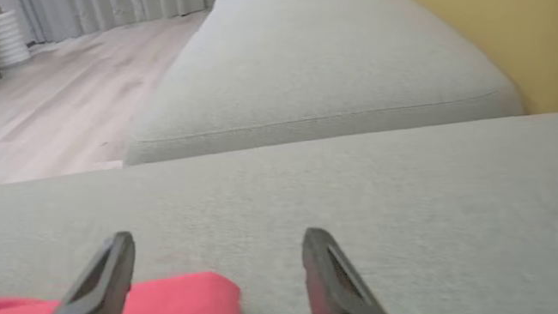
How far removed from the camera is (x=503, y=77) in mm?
615

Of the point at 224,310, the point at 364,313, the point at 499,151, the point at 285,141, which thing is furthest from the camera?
the point at 285,141

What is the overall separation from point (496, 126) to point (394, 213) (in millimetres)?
171

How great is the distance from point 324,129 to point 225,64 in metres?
0.25

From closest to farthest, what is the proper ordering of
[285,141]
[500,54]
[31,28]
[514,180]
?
[514,180] < [285,141] < [500,54] < [31,28]

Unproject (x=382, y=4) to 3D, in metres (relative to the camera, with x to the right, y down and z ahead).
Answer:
(0.208, -0.310, 0.958)

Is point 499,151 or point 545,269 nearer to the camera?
point 545,269

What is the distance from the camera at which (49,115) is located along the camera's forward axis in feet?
6.15

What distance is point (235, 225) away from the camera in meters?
0.30

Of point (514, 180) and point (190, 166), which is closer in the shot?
point (514, 180)

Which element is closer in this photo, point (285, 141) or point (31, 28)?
point (285, 141)

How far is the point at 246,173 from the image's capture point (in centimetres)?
37.6

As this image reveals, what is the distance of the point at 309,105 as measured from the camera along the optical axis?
59.3 cm

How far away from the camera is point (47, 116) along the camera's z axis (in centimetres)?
185.7

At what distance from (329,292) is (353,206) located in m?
0.23

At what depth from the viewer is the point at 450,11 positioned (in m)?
0.93

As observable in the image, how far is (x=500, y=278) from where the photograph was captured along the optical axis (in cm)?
24.0

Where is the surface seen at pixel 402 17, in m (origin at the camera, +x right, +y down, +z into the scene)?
(0.220, -0.251, 0.850)

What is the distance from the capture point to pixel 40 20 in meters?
3.65

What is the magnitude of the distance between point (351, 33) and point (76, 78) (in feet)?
6.75

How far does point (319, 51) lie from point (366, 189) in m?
0.43

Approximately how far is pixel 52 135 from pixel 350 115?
1466mm

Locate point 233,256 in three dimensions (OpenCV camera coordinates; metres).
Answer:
(-0.030, 0.065, 0.271)
